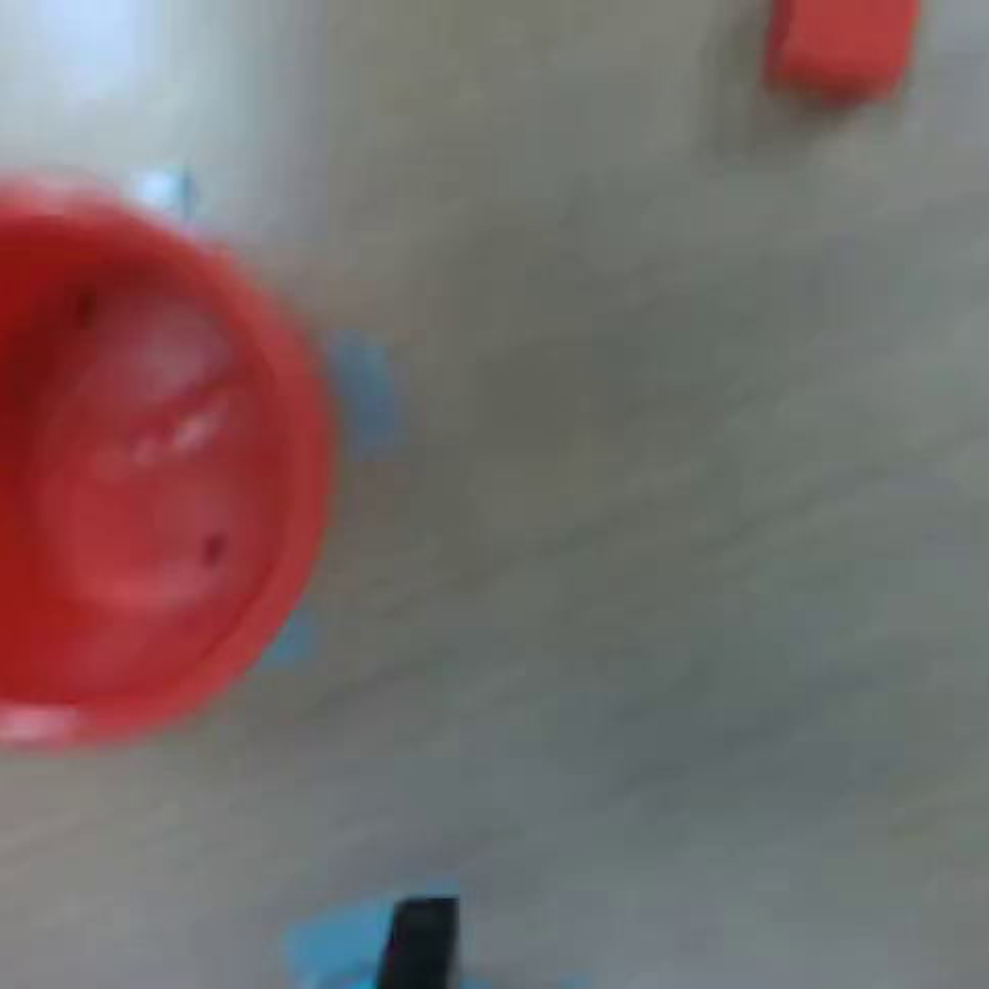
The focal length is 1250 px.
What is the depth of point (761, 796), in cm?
31.6
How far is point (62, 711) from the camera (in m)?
0.23
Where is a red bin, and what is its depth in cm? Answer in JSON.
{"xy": [95, 516], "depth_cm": 29.1}
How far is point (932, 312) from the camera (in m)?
0.30
